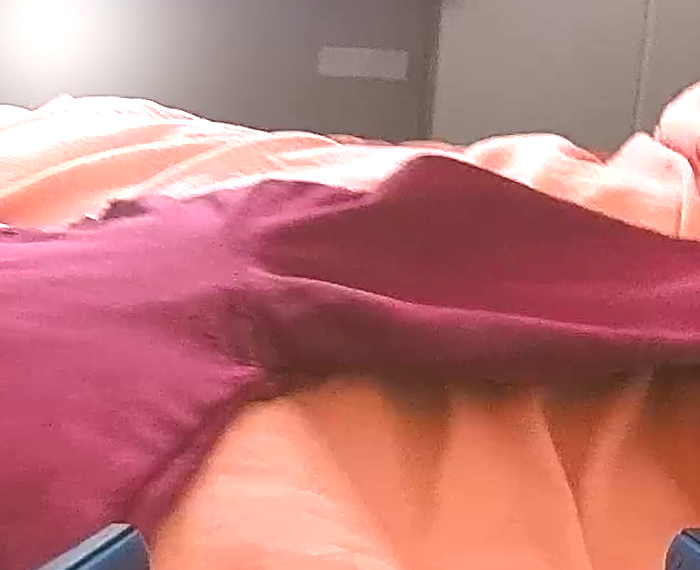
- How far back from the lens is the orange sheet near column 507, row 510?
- 24.2 cm
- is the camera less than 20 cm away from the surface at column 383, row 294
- Nope
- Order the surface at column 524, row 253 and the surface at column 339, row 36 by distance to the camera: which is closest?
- The surface at column 524, row 253
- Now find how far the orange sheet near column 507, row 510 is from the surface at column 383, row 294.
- 9.6 cm
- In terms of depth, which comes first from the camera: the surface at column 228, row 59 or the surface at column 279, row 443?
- The surface at column 279, row 443
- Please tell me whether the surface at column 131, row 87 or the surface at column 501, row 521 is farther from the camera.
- The surface at column 131, row 87
